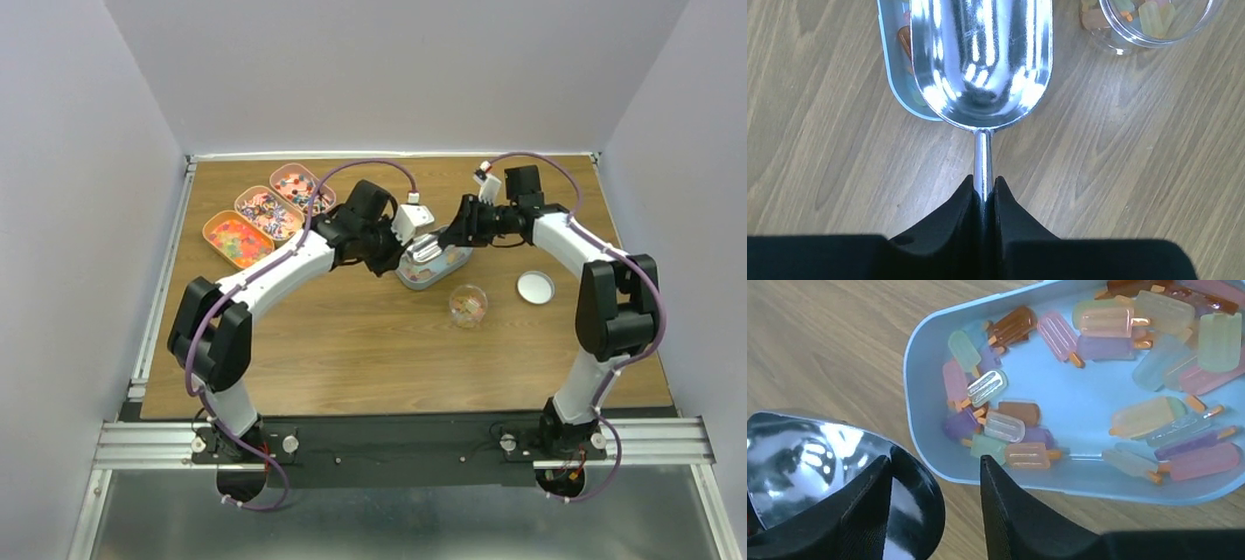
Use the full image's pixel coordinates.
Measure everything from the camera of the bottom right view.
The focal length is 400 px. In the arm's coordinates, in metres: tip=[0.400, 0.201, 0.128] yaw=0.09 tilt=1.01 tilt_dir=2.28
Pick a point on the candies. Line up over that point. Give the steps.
Candies: pixel (1103, 348)
Where the gripper would land: (934, 462)
Offset right in the picture: about 0.023 m
Offset up in the picture: about 0.044 m
Picture right, in the arm's axes = (cos(yaw), sin(yaw)) = (cos(0.09), sin(0.09)) = (0.996, 0.090)
Picture up, in the arm's axes = (-sin(yaw), cos(yaw)) = (-0.090, 0.996)
Move = offset right * picture right + offset up * picture up = 0.023 * (0.996, 0.090) + 0.044 * (-0.090, 0.996) = (0.019, 0.046) m
Goal = tip + move = (0.400, 0.201) + (0.019, 0.046) = (0.419, 0.247) m
Length of the move = sqrt(0.019^2 + 0.046^2) = 0.050 m
Already lined up (within 0.02 m)? 0.050 >= 0.02, so no
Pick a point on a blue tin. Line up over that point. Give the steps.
Blue tin: pixel (928, 338)
Where the gripper would land: (934, 462)
Offset right in the picture: about -0.082 m
Offset up in the picture: about 0.055 m
Picture right, in the arm's axes = (cos(yaw), sin(yaw)) = (cos(0.09), sin(0.09)) = (0.996, 0.090)
Picture up, in the arm's axes = (-sin(yaw), cos(yaw)) = (-0.090, 0.996)
Move = offset right * picture right + offset up * picture up = -0.082 * (0.996, 0.090) + 0.055 * (-0.090, 0.996) = (-0.087, 0.047) m
Goal = tip + move = (0.400, 0.201) + (-0.087, 0.047) = (0.313, 0.248) m
Length of the move = sqrt((-0.087)^2 + 0.047^2) = 0.099 m
Already lined up (within 0.02 m)? 0.099 >= 0.02, so no
